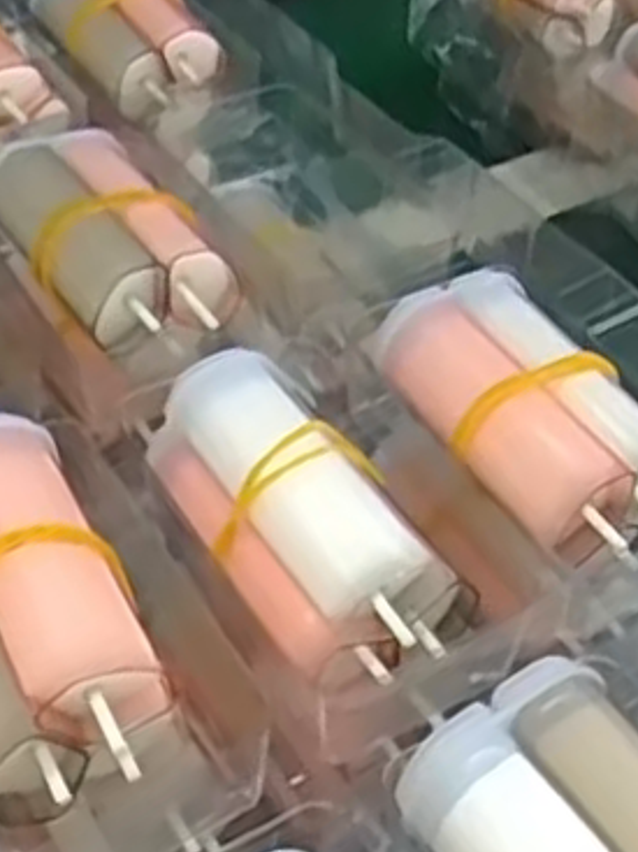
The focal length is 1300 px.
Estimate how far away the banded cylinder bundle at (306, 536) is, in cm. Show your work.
Opposite edges: (185, 369), (403, 661)
Physical size ≈ 6.6 cm
Size in the image = √((403 − 185)² + (661 − 369)²) = 364 px
Depth = focal length × physical size / size in the image = 1300 × 6.6 / 364 = 23.6 cm
